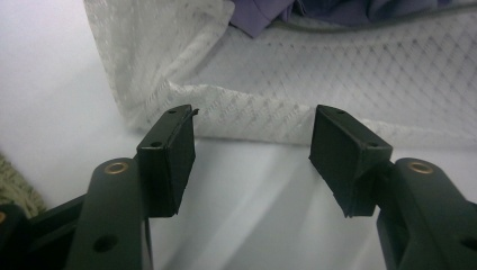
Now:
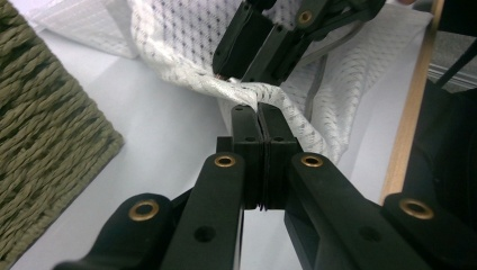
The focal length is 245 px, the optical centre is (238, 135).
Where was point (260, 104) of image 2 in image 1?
moved
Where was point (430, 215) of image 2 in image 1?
on the gripper
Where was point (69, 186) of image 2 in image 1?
out of view
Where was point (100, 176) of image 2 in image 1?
out of view
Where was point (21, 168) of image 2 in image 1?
out of view
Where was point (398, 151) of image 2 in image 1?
out of view
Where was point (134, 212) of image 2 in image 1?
on the gripper
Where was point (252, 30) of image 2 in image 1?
moved
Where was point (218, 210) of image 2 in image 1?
on the gripper
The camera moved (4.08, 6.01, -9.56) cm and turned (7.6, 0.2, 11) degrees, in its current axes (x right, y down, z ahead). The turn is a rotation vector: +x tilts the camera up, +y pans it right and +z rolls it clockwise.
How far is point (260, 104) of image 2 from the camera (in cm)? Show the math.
Same point in image 1: it moved, so can't triangulate
Estimated depth ≈ 10.1 cm
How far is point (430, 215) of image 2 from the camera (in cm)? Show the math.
Same point in image 1: it moves with the camera, so can't triangulate
Estimated depth ≈ 5.5 cm
